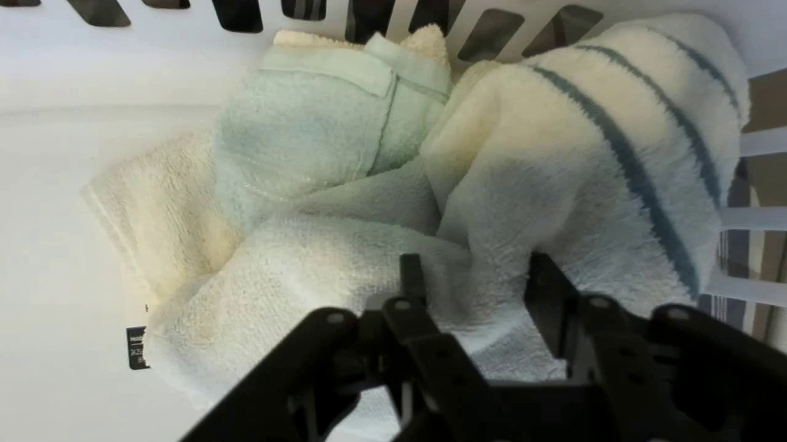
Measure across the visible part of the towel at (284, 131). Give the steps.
Actual size ≈ 20.8 cm
Endpoints: (109, 234), (443, 38)
Size in pixels = sqrt((443 - 109)^2 + (234 - 38)^2) = 387 px
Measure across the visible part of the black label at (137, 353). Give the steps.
Actual size ≈ 2.6 cm
Endpoints: (135, 327), (139, 369)
Size in pixels = sqrt((139 - 135)^2 + (369 - 327)^2) = 42 px
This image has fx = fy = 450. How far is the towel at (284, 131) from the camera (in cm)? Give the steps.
Depth = focal length * actual size / size in pixels = 450 * 20.8 / 387 = 24.2 cm
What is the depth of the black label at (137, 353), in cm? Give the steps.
Depth = focal length * actual size / size in pixels = 450 * 2.6 / 42 = 27.9 cm
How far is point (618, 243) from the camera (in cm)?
16.5
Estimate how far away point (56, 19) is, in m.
0.225
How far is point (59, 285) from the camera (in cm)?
26.0
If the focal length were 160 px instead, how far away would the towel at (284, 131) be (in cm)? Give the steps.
Depth = focal length * actual size / size in pixels = 160 * 20.8 / 387 = 8.6 cm
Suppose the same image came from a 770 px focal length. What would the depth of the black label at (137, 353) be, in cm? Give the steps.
Depth = focal length * actual size / size in pixels = 770 * 2.6 / 42 = 47.7 cm
